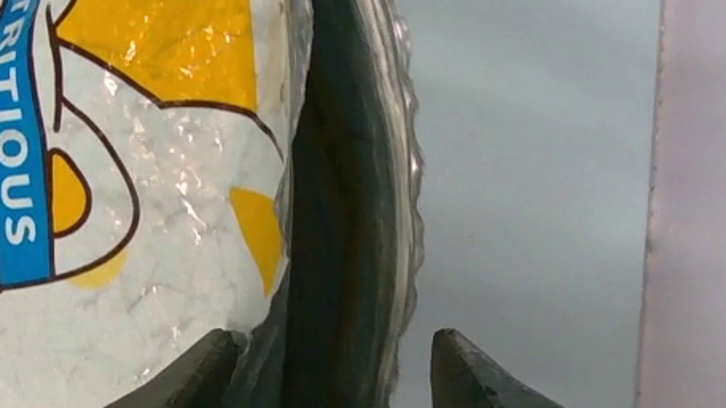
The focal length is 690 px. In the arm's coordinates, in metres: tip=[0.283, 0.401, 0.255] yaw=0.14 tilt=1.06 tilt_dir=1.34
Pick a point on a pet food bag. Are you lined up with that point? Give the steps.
Pet food bag: pixel (21, 83)
Where the gripper would land if it went straight down: (304, 339)
Error right in the image: about -0.059 m
Error up in the image: about 0.056 m
Image right, in the arm's axes = (cos(yaw), sin(yaw)) = (cos(0.14), sin(0.14)) = (0.990, 0.140)
Image up, in the arm's axes = (-sin(yaw), cos(yaw)) = (-0.140, 0.990)
Move = error right * image right + error up * image up = -0.059 * (0.990, 0.140) + 0.056 * (-0.140, 0.990) = (-0.066, 0.047) m
Target = tip + move = (0.283, 0.401) + (-0.066, 0.047) = (0.217, 0.448) m
Length of the move = sqrt((-0.066)^2 + 0.047^2) = 0.081 m
Lined up (within 0.02 m)? 0.081 >= 0.02, so no
